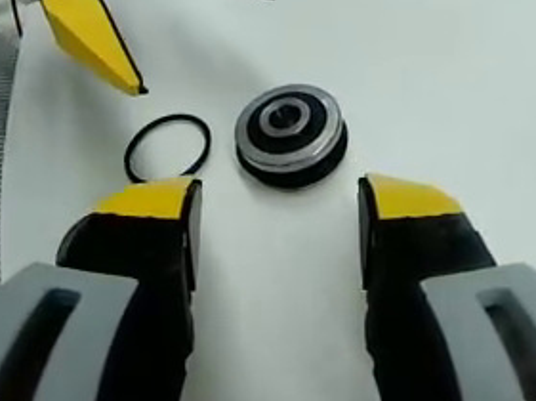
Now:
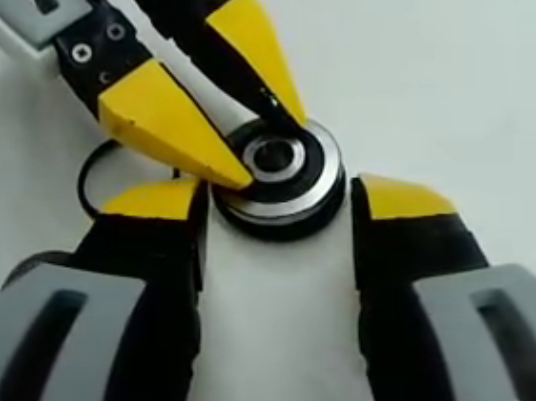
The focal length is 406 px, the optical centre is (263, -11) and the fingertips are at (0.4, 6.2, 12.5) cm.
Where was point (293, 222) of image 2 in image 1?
[301, 169]
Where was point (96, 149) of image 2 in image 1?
[138, 133]
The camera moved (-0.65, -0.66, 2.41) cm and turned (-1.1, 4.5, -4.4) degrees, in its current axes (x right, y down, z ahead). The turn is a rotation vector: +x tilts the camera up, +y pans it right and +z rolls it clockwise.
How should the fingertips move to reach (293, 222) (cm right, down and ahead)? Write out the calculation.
Same point in image 1: (301, 169)
Lens distortion: too large to triangulate
Depth by eye ≈ 10.6 cm
Right of the camera ≈ 0.9 cm
Down from the camera ≈ 6.9 cm
From the fingertips = (right, down, depth) − fingertips = (0.9, 6.9, 10.6) − (0.4, 6.2, 12.5) = (0.5, 0.7, -1.9) cm
If I closed now, would that point be between the fingertips? yes
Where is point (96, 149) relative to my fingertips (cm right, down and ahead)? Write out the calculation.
Same point in image 1: (138, 133)
Lens distortion: too large to triangulate
Depth by eye ≈ 15.2 cm
Right of the camera ≈ -7.1 cm
Down from the camera ≈ 6.8 cm
From the fingertips = (right, down, depth) − fingertips = (-7.1, 6.8, 15.2) − (0.4, 6.2, 12.5) = (-7.5, 0.6, 2.7) cm
If I closed now, would that point be between the fingertips? no
